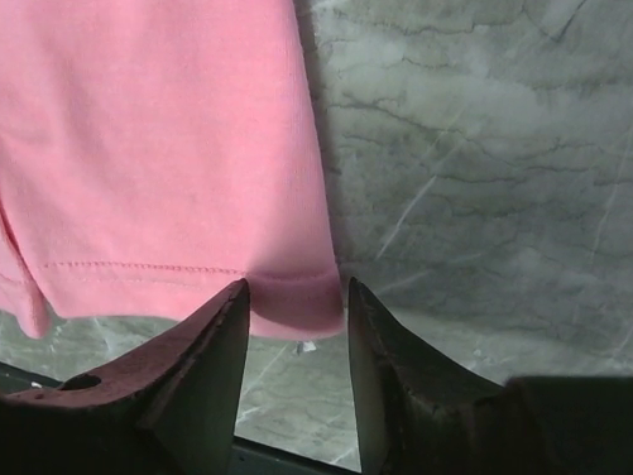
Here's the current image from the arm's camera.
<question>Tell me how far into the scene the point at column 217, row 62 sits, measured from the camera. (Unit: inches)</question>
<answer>4.7 in</answer>
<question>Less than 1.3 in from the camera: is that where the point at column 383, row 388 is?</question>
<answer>nope</answer>
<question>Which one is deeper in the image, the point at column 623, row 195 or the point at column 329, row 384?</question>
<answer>the point at column 329, row 384</answer>
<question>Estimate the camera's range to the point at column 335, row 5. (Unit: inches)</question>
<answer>4.3 in</answer>
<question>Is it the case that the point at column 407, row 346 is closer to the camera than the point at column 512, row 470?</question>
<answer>nope</answer>
